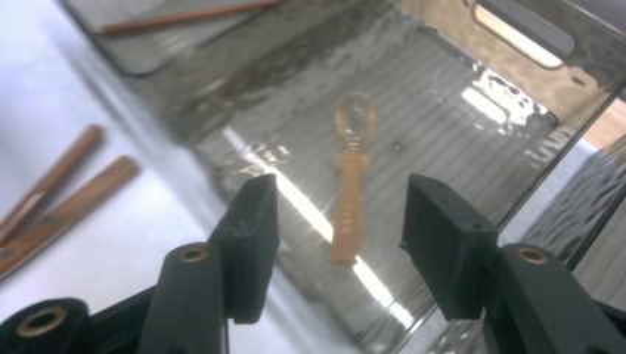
Are the camera and pixel [513, 202] separated by more than 20 cm? Answer: yes
Give me the depth of pixel [340, 186]. Use cm. Just the number. Answer: 23.2
Say the depth of pixel [575, 40]. Use cm. Just the number. Answer: 23.0
How far into the scene is pixel [37, 142], counting from the camera in cm? Just the number. Answer: 23.9
Taking depth into account, what's the distance between pixel [575, 40] and pixel [332, 213] in cm? Just the number. Answer: 21.5
How far is pixel [600, 213] located from pixel [513, 202] in cm? Just the number. Answer: 7.8
Which is at a greater distance from the camera, pixel [332, 213] or pixel [470, 42]? Answer: pixel [470, 42]
What's the range from the camera to pixel [600, 213] in cm? Just the number. Answer: 15.9
